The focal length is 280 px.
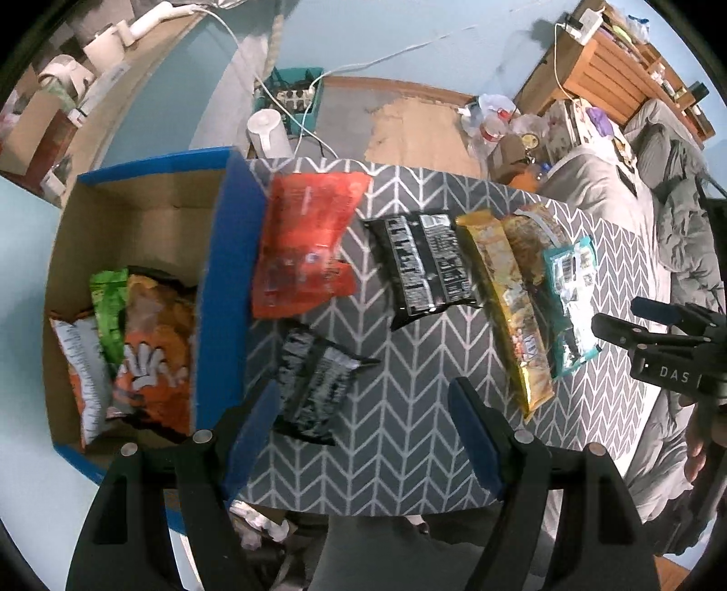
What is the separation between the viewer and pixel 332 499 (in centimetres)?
24.5

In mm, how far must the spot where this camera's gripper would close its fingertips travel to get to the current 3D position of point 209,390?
110

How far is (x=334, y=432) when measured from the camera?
25.4cm

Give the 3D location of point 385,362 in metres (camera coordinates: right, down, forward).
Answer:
(0.024, 0.053, 0.263)

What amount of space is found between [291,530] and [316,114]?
163.0 centimetres

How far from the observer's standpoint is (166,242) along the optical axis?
25.8 centimetres

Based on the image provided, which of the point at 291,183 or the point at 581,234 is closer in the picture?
the point at 291,183

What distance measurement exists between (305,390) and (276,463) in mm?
101

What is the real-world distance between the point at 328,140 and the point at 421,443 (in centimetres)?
115.3

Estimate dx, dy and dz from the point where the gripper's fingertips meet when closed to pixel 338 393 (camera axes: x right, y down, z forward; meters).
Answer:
(-0.018, 0.038, 0.096)

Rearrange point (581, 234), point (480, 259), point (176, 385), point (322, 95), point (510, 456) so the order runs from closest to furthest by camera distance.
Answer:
point (510, 456) < point (176, 385) < point (480, 259) < point (581, 234) < point (322, 95)

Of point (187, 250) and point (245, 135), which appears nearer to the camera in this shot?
point (187, 250)

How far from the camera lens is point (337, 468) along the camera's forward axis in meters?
0.250

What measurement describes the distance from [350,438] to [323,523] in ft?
2.489

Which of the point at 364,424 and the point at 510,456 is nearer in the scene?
the point at 510,456

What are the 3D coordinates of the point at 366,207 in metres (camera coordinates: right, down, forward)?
(0.006, -0.101, 0.275)

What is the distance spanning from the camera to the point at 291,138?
98.0 centimetres

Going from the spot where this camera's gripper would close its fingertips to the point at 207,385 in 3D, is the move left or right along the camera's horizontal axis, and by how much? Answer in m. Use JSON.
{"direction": "left", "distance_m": 0.101}

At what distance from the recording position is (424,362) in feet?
0.866

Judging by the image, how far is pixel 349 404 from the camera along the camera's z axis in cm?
25.7

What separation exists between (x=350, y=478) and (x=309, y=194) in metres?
0.287

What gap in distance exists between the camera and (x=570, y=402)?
0.267 metres

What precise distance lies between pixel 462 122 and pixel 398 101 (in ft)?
1.060

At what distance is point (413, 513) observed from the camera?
24.6 centimetres

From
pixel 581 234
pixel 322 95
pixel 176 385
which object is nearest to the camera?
pixel 176 385

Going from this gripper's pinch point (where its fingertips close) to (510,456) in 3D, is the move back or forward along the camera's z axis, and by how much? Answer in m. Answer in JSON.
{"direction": "back", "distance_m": 0.065}

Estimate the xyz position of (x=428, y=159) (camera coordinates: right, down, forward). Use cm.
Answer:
(28.7, -61.8, 104.2)
